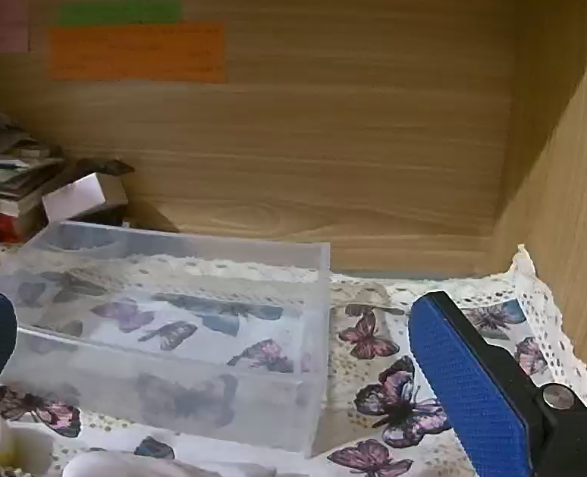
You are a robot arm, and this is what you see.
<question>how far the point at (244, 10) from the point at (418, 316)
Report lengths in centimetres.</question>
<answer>~41.2 centimetres</answer>
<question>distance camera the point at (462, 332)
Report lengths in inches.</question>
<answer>~3.8 inches</answer>
